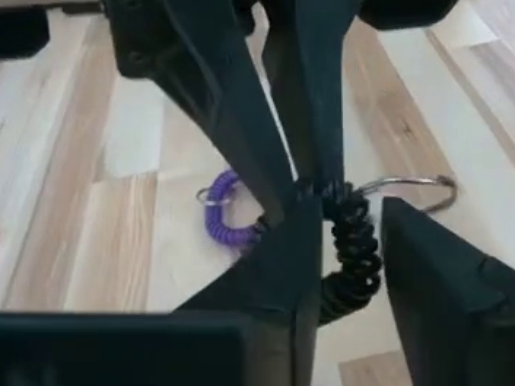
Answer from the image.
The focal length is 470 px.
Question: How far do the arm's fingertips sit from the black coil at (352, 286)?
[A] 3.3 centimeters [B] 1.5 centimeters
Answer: B

